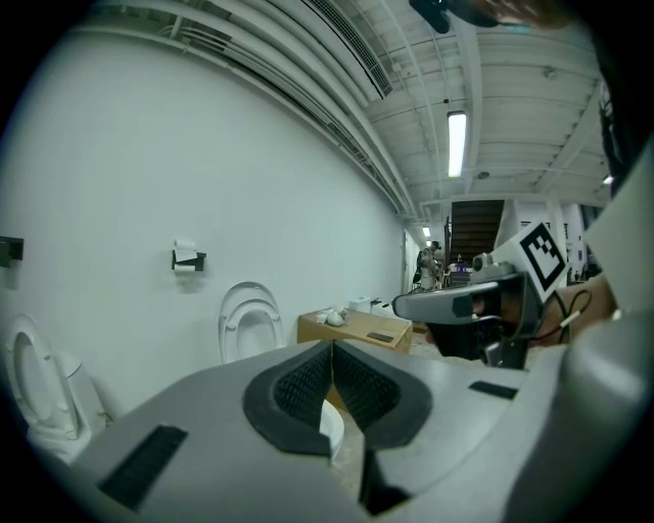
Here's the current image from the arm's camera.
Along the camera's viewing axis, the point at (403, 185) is 233 cm out.
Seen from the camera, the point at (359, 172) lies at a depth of 215 cm.
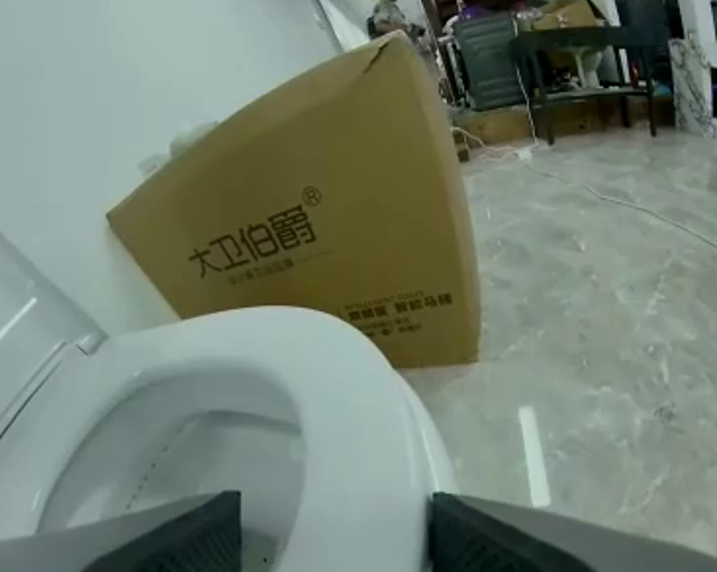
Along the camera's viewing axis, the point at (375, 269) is 58 cm out.
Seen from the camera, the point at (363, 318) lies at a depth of 65 cm.
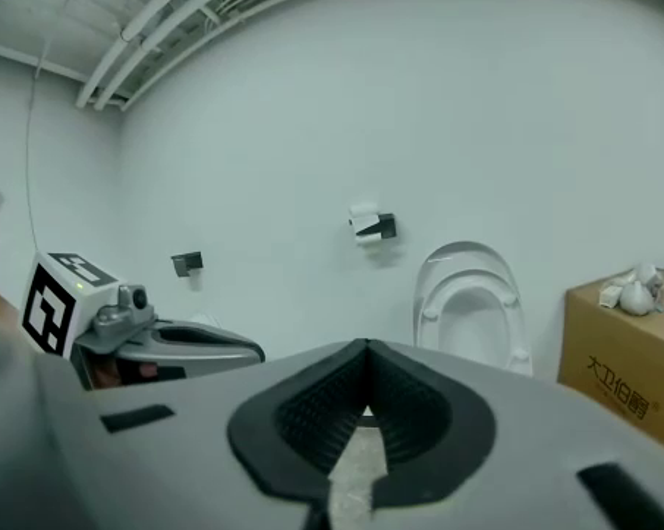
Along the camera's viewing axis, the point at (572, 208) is 58 cm out.
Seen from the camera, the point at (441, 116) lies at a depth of 71 cm.
